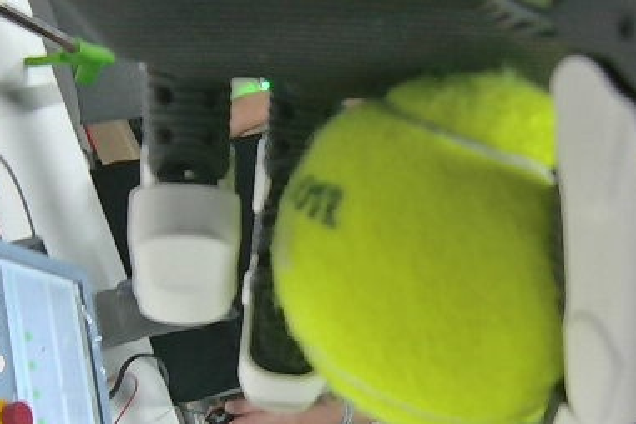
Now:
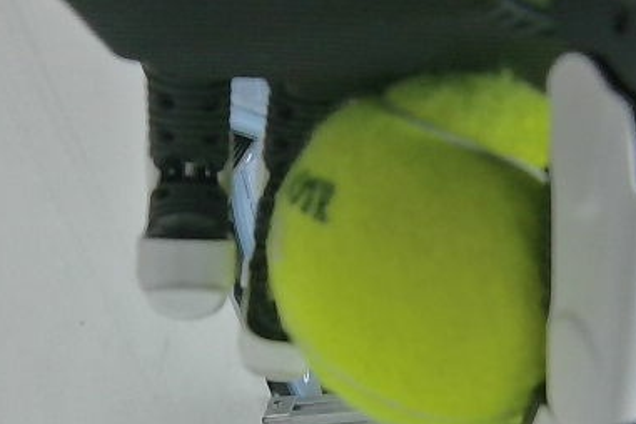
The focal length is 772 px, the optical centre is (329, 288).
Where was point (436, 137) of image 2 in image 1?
moved
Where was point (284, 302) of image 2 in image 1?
moved
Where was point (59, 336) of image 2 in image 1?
out of view
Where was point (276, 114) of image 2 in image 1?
on the gripper
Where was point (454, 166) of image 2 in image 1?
moved
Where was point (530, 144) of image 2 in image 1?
moved
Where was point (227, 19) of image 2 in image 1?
on the gripper
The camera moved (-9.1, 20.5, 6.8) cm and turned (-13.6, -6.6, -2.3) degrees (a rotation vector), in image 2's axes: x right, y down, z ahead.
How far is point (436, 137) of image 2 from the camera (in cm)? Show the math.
Match in image 1: it moved, so can't triangulate
Depth by eye ≈ 10.0 cm
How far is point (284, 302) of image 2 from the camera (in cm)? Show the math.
Match in image 1: it moved, so can't triangulate
Depth by eye ≈ 11.1 cm
